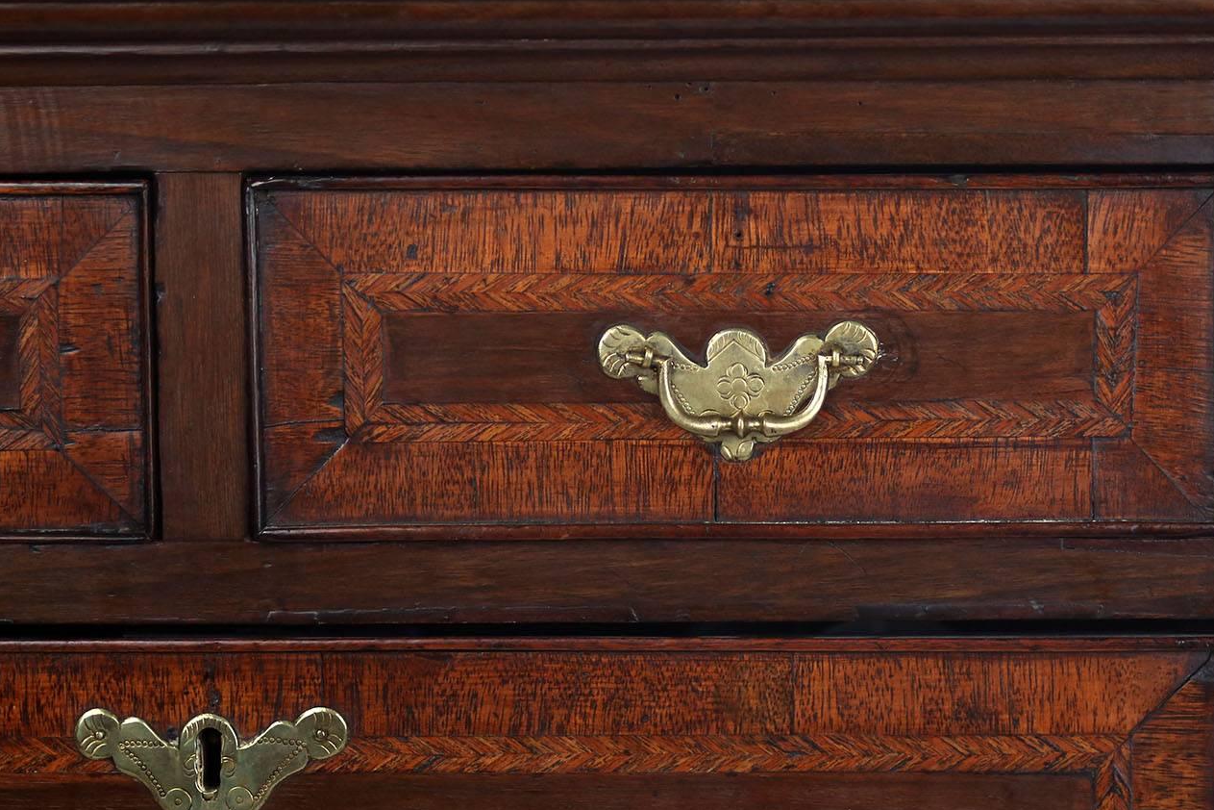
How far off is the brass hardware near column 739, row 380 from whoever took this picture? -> 100.2 centimetres
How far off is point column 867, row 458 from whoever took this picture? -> 100.9 centimetres
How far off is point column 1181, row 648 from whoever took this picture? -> 101.1 centimetres
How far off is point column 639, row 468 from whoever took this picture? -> 101.0 centimetres
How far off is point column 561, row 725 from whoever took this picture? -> 102.0 centimetres
